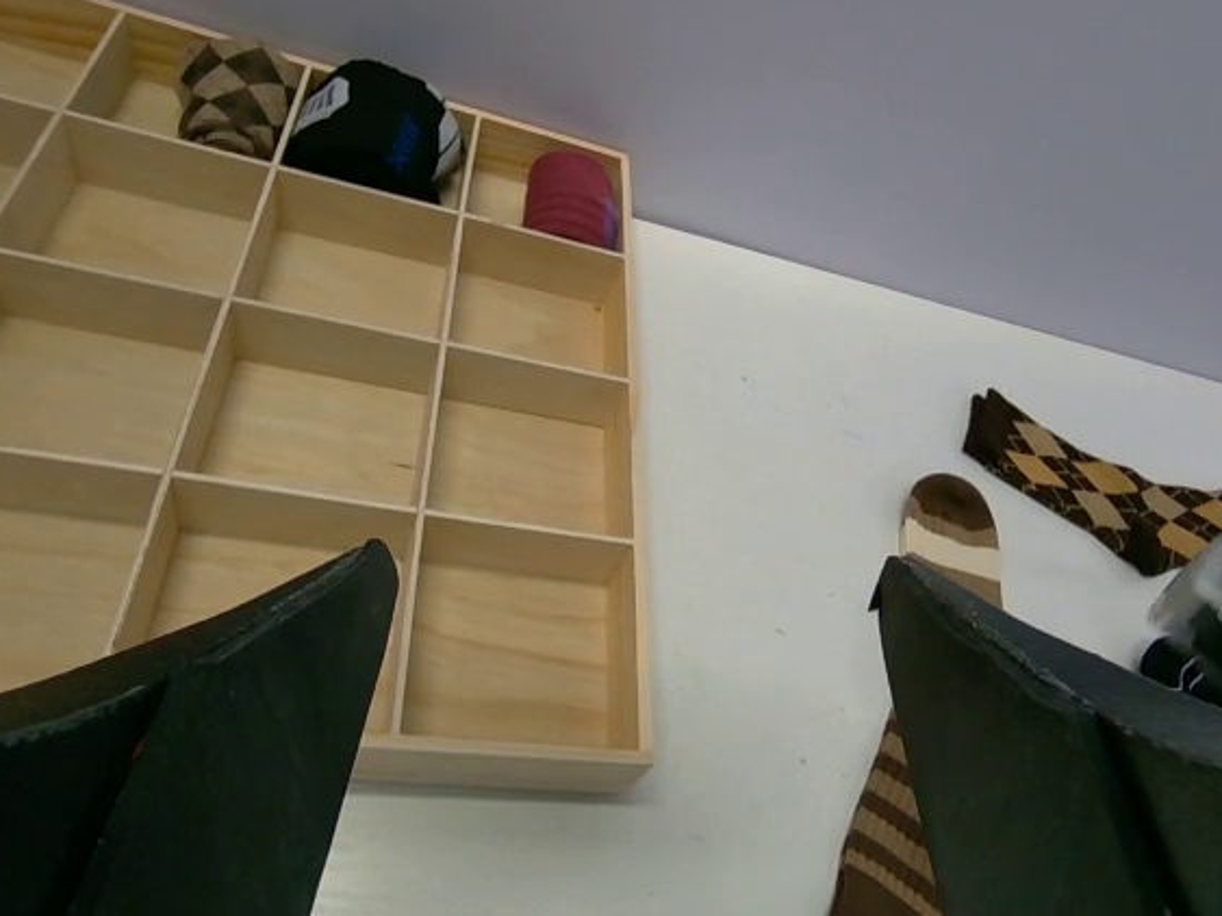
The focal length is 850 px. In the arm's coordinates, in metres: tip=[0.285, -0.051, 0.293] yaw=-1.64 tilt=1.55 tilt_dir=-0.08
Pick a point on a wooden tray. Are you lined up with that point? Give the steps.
Wooden tray: at (252, 367)
Going straight down, the gripper lands at: (410, 892)
Gap right in the picture: about -0.135 m
Gap up in the picture: about 0.249 m
Picture right, in the arm's axes = (cos(yaw), sin(yaw)) = (cos(-1.64), sin(-1.64)) = (-0.069, -0.998)
Picture up, in the arm's axes = (-sin(yaw), cos(yaw)) = (0.998, -0.069)
Move = gap right * picture right + gap up * picture up = -0.135 * (-0.069, -0.998) + 0.249 * (0.998, -0.069) = (0.258, 0.118) m
New position = tip + move = (0.285, -0.051) + (0.258, 0.118) = (0.543, 0.067) m
Length of the move = sqrt(0.258^2 + 0.118^2) = 0.284 m
Lined up (within 0.02 m)? 0.284 >= 0.02, so no
